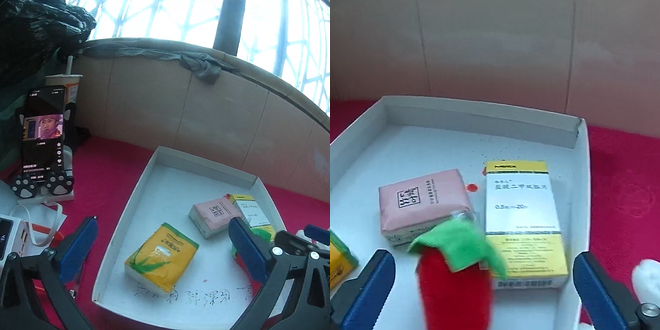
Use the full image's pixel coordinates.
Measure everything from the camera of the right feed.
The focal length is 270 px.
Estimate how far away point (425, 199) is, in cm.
20.3
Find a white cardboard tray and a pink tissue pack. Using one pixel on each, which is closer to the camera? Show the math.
White cardboard tray: at (348, 183), depth ~ 26.4 cm
Pink tissue pack: at (424, 204), depth ~ 19.9 cm
Compare the depths: 19.9 < 26.4
Closer: pink tissue pack
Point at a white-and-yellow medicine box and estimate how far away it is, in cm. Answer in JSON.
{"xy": [522, 226], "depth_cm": 18.9}
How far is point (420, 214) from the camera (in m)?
0.195
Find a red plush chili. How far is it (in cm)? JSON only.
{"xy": [454, 318], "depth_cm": 13.1}
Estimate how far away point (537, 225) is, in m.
0.190
